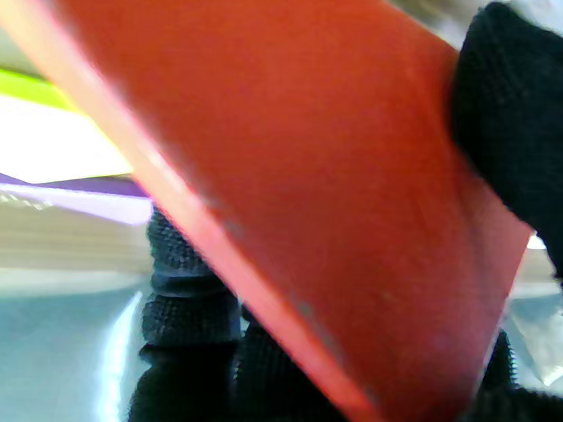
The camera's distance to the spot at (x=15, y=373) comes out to 458 millimeters.
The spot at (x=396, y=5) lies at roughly 78 millimeters from the camera.
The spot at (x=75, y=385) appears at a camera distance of 462 millimeters.
